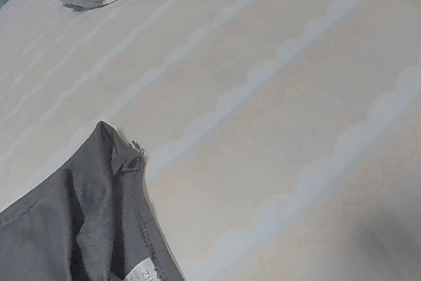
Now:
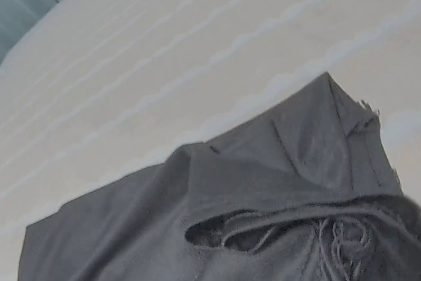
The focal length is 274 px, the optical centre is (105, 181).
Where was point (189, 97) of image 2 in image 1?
[23, 156]
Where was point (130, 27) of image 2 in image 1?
out of view
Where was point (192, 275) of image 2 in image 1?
out of view
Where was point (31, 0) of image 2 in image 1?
out of view
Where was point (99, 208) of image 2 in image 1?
out of view
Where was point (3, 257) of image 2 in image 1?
out of view
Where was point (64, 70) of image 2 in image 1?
out of view
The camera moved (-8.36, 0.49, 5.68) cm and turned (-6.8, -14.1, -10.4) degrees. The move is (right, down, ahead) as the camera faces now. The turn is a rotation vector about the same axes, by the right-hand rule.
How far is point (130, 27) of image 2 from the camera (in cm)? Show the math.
Match in image 1: out of view, so can't triangulate
Depth by eye ≈ 40.4 cm
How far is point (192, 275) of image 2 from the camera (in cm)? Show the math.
Match in image 1: out of view, so can't triangulate
Depth by eye ≈ 14.5 cm
